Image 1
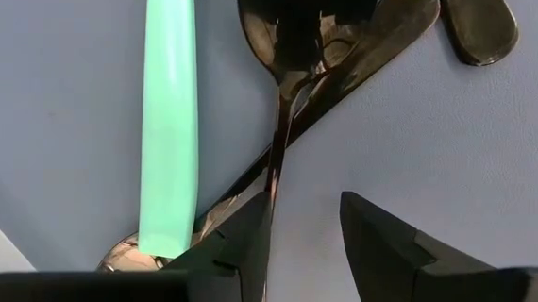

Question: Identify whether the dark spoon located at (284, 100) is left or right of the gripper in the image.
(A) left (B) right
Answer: A

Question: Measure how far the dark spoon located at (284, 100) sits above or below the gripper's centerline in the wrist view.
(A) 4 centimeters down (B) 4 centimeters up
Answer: B

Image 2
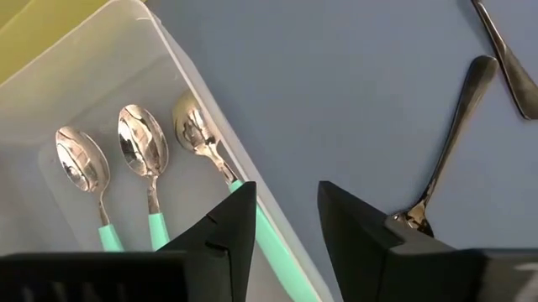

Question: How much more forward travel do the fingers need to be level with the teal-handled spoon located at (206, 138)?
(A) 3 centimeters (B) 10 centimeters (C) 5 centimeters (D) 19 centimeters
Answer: B

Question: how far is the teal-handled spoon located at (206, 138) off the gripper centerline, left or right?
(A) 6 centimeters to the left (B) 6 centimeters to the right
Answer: A

